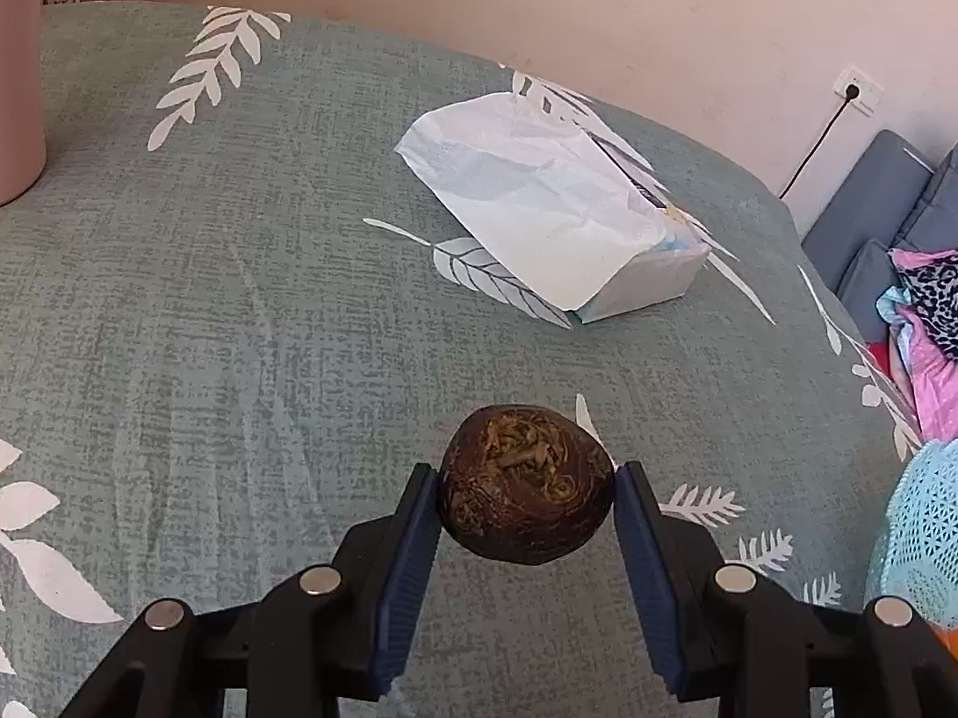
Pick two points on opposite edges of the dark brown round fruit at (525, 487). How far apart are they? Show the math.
Actual size ≈ 3.6 cm
Endpoints: (511, 562), (541, 408)
Size in the image = √((541 - 511)² + (562 - 408)²) = 157 px
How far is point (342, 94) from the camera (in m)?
0.302
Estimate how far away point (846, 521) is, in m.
0.253
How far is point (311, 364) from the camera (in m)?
0.189
